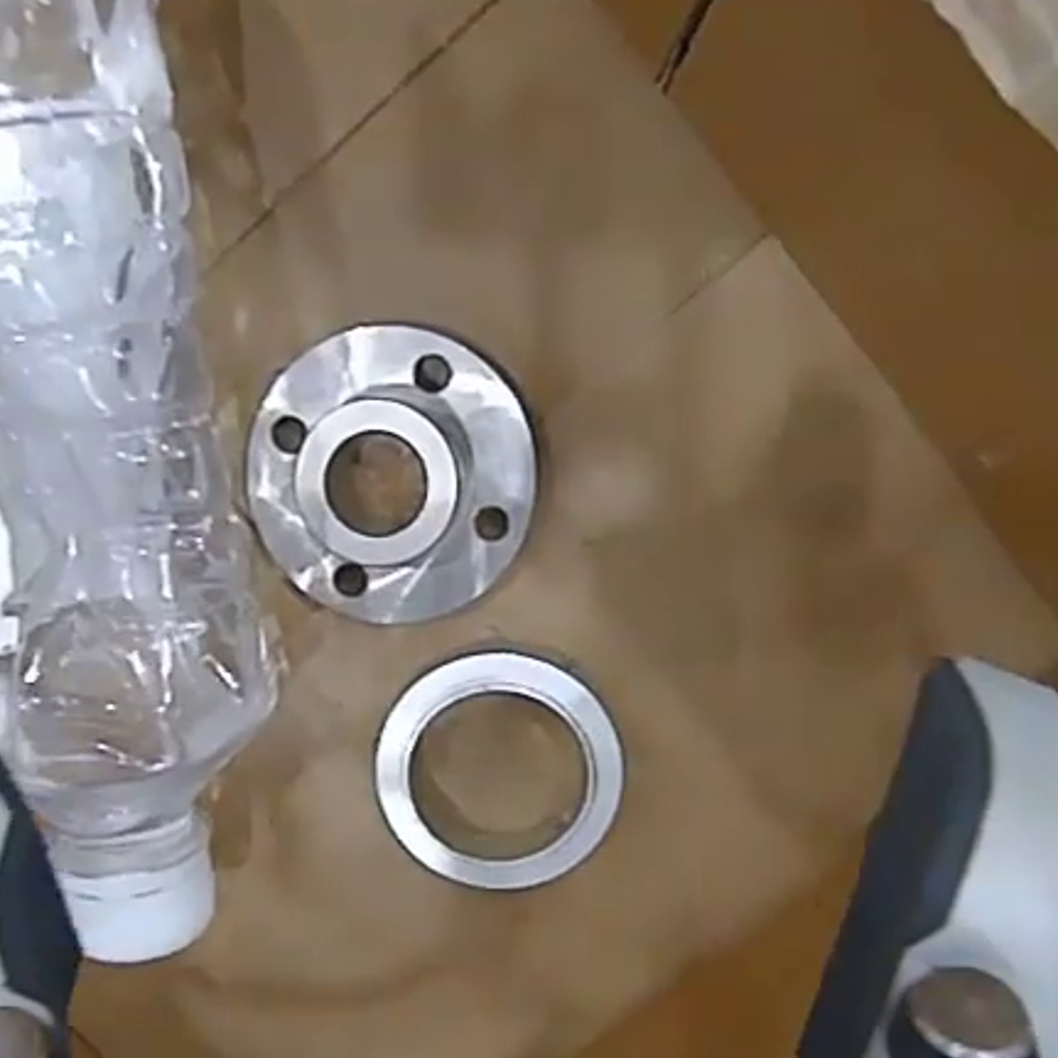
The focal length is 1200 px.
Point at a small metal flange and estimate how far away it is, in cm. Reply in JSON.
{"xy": [386, 379], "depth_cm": 22.5}
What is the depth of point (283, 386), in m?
0.225
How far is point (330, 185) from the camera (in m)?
0.220
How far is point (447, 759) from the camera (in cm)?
25.1
